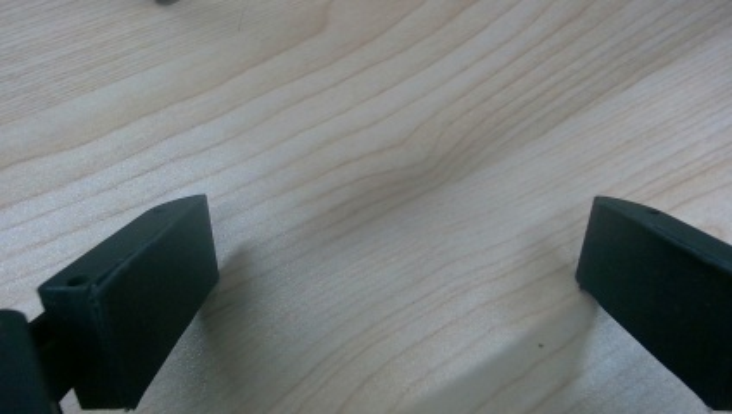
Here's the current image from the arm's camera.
Checking: how far is the spot at (339, 368) from my camera right now? Write numbers in words.
Answer:
One hundred nineteen millimetres
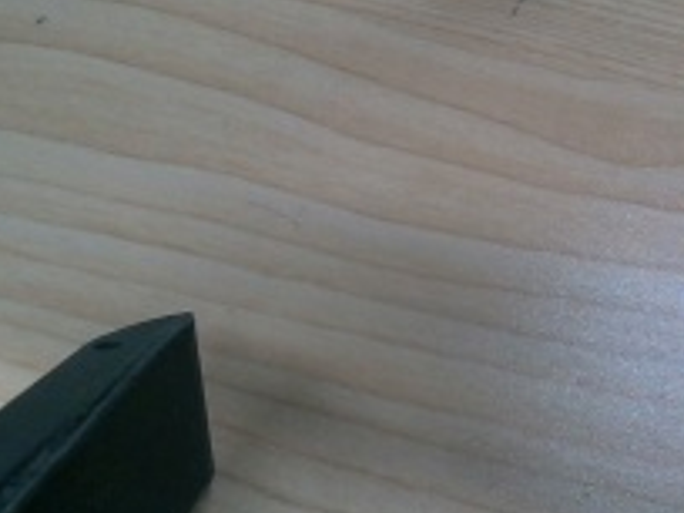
Checking: how far is the spot at (424, 199) from my camera right now? Write numbers in words.
Answer:
Seventy-four millimetres
